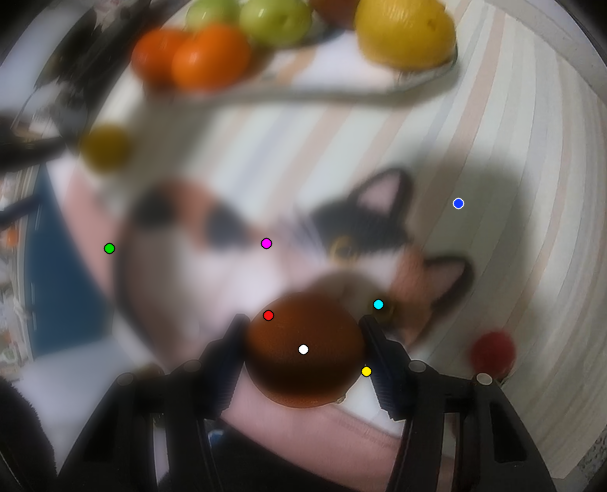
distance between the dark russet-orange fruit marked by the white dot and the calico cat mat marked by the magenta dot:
3.1 inches
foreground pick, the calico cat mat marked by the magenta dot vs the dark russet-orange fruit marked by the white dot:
the dark russet-orange fruit
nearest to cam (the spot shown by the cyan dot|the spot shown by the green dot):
the spot shown by the cyan dot
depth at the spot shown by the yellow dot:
5.2 inches
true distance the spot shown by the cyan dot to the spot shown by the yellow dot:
1.7 inches
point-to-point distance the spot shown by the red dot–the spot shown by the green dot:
8.6 inches
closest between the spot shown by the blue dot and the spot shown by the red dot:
the spot shown by the red dot
